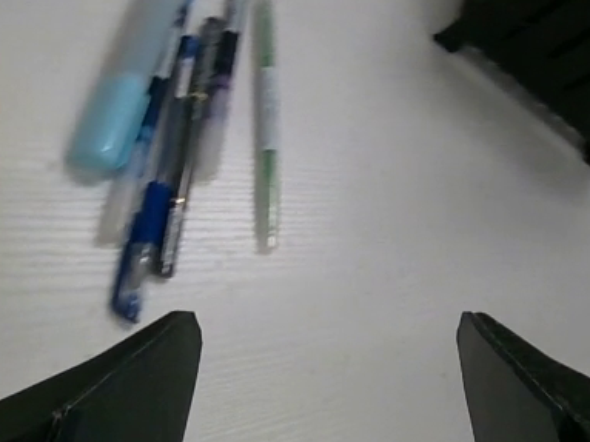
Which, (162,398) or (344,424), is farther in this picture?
(344,424)

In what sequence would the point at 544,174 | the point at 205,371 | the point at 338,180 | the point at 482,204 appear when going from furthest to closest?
the point at 544,174 > the point at 482,204 > the point at 338,180 > the point at 205,371

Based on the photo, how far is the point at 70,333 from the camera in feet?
0.845

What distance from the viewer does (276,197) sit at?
1.048 ft

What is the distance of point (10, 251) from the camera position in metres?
0.256

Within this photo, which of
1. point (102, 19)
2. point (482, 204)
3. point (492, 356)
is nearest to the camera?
point (492, 356)

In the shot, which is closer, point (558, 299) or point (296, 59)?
point (296, 59)

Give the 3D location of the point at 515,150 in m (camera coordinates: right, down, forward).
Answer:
(0.161, -0.052, 0.432)

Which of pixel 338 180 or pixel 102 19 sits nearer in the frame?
pixel 102 19

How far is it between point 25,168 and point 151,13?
0.314ft

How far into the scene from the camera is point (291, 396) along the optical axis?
297 millimetres

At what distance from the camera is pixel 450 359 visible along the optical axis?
35.1 centimetres

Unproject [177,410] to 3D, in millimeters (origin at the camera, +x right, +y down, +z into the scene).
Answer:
(-26, 42, 133)

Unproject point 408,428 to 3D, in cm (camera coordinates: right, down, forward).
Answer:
(6.3, 11.5, 32.4)

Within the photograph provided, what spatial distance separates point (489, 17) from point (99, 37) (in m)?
0.238

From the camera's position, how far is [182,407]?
0.133 meters

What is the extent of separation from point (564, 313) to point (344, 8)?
0.258 m

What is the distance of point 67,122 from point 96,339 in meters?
0.098

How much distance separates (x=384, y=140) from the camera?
37.2cm

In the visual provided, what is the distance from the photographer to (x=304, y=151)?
34.0cm

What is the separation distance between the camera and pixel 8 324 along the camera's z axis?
0.814 ft

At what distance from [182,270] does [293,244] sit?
0.062 metres

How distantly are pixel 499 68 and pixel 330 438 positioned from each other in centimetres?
30.1
